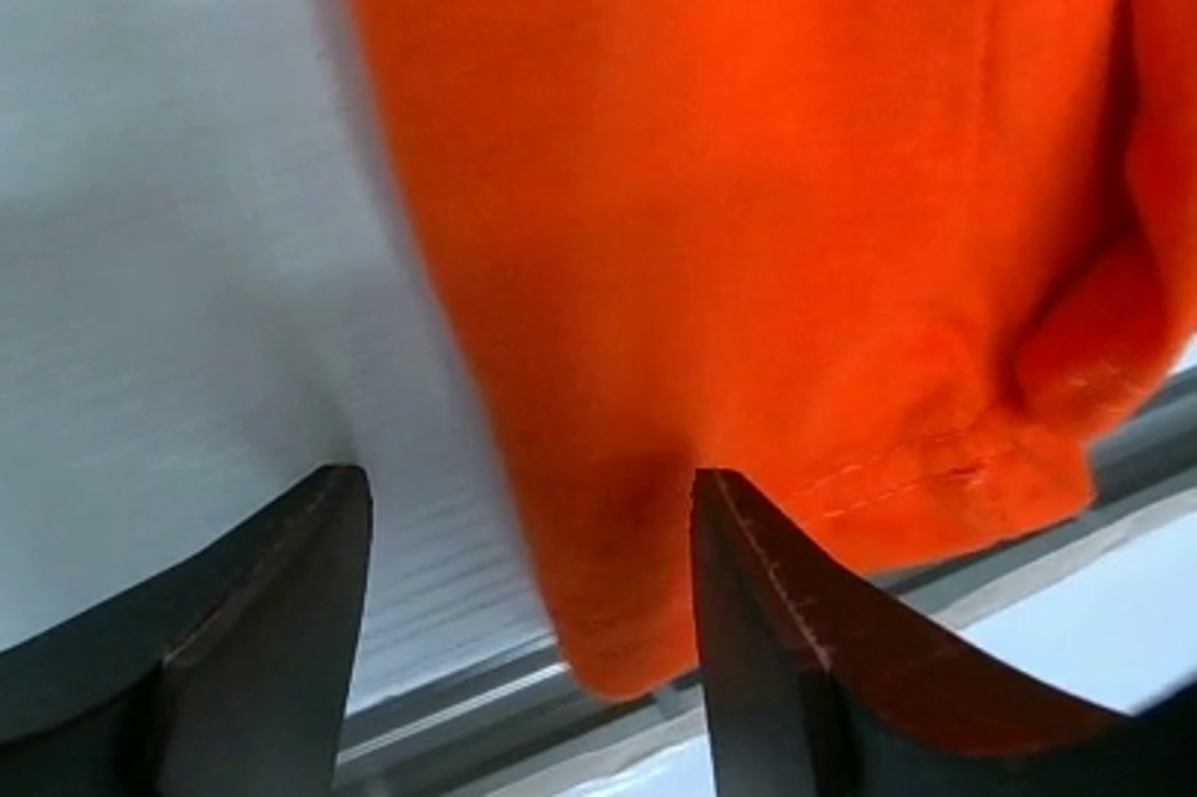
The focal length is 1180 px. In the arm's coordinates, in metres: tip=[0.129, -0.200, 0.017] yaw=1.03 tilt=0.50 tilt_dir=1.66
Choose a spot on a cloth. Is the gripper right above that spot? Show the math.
Cloth: pixel (891, 28)
Spot straight below the gripper: (504, 460)
Error right in the picture ≈ 0.051 m
Error up in the picture ≈ 0.051 m
Picture right, in the arm's axes = (cos(yaw), sin(yaw)) = (cos(1.03), sin(1.03)) = (0.515, 0.857)
Picture up, in the arm's axes = (-sin(yaw), cos(yaw)) = (-0.857, 0.515)
Move = error right · picture right + error up · picture up = 0.051 · (0.515, 0.857) + 0.051 · (-0.857, 0.515) = (-0.017, 0.070) m
Target = tip + move = (0.129, -0.200) + (-0.017, 0.070) = (0.112, -0.130) m
Distance to move = √((-0.017)² + 0.070²) = 0.072 m
Lined up (within 0.02 m)? 0.072 ≥ 0.02, so no
